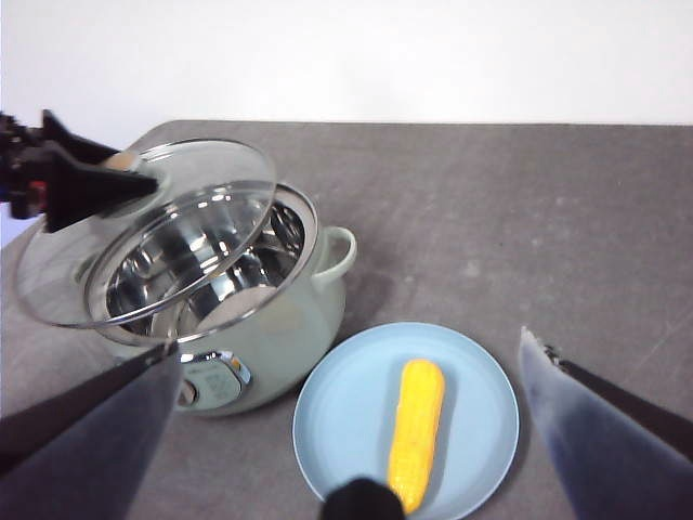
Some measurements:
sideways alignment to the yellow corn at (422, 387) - Right by 2.4in.
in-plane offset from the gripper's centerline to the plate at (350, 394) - Left by 0.2in, then down by 8.9in.
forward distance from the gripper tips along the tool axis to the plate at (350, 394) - 11.1in.
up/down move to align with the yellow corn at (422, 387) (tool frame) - Down by 7.4in.
